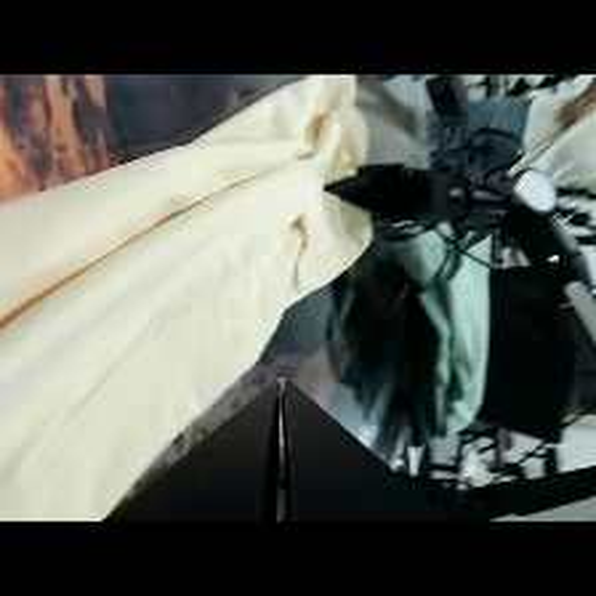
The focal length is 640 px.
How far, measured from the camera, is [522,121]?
2318mm

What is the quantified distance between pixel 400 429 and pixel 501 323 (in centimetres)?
89.6

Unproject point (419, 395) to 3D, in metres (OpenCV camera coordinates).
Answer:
(0.217, 0.133, 0.981)

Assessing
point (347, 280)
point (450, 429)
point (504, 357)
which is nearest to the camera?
point (347, 280)

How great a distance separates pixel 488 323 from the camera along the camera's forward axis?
1021 millimetres

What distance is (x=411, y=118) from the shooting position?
1005mm

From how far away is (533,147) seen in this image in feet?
7.601

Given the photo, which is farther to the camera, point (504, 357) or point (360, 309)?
point (504, 357)

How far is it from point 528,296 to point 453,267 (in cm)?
89.3

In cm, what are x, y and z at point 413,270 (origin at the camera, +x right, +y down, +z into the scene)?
(19.2, -5.4, 90.4)

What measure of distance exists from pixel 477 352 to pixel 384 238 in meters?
0.263

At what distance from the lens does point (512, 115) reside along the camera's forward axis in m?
2.330

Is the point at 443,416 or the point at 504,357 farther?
the point at 504,357

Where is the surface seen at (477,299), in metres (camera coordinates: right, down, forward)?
(0.304, -0.014, 0.974)

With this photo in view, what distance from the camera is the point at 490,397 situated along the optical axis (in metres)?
1.771

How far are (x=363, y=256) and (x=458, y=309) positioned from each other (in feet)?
0.697

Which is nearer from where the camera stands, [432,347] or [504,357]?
[432,347]

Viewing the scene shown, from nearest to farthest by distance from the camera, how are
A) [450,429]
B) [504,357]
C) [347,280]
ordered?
1. [347,280]
2. [450,429]
3. [504,357]

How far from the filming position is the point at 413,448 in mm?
997

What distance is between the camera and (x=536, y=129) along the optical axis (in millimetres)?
2306

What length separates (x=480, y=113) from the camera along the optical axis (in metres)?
2.377

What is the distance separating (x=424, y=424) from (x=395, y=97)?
499 mm

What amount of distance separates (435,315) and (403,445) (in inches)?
8.01
